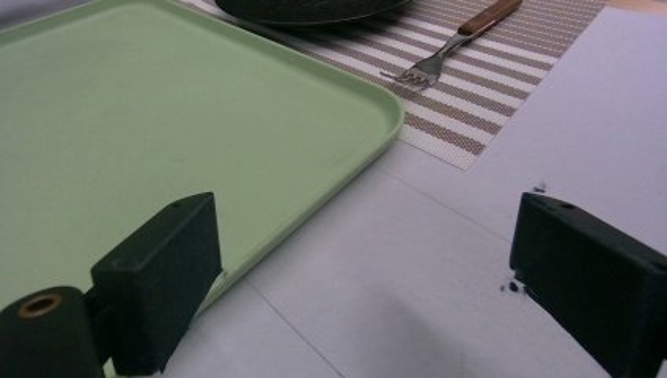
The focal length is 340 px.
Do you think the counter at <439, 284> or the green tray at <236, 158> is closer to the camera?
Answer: counter
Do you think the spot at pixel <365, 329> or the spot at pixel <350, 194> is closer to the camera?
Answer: spot at pixel <365, 329>
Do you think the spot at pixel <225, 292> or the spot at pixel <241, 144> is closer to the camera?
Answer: spot at pixel <225, 292>
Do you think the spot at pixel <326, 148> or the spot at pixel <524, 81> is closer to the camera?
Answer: spot at pixel <326, 148>
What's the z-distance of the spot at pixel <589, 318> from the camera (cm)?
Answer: 7.2
